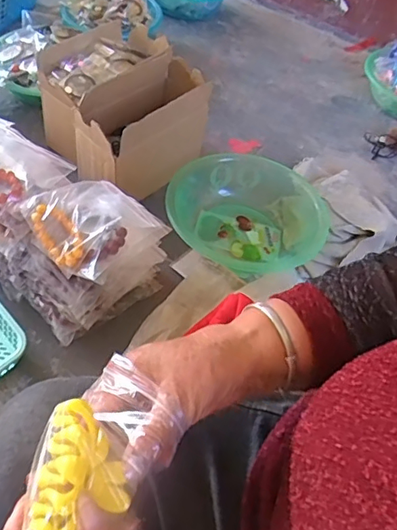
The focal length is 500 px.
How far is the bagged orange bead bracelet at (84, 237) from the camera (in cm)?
64.4
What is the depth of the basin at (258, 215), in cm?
79.3
